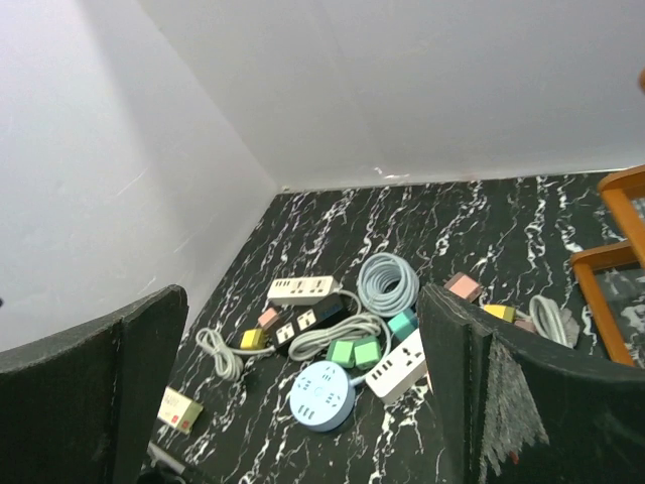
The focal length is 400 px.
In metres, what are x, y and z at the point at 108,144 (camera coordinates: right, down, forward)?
(-0.459, -0.216, 0.839)

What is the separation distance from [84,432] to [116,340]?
0.82 inches

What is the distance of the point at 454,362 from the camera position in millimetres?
110

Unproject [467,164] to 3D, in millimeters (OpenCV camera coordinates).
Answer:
(306, -172, 841)

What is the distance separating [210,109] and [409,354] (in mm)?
794

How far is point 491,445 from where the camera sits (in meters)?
0.088

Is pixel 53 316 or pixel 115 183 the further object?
pixel 115 183

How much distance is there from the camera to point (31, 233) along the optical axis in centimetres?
74.1

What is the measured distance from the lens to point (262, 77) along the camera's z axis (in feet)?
3.002

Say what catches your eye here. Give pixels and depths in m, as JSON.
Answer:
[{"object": "round blue strip", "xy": [321, 396], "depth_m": 0.639}]

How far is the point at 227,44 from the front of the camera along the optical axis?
2.908 feet

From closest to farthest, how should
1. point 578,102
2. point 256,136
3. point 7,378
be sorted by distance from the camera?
1. point 7,378
2. point 578,102
3. point 256,136

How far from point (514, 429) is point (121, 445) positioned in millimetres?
91

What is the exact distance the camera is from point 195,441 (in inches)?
29.16

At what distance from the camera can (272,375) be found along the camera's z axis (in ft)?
2.472

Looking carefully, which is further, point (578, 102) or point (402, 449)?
point (578, 102)

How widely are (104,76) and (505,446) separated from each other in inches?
38.62

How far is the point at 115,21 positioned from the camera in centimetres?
83.7
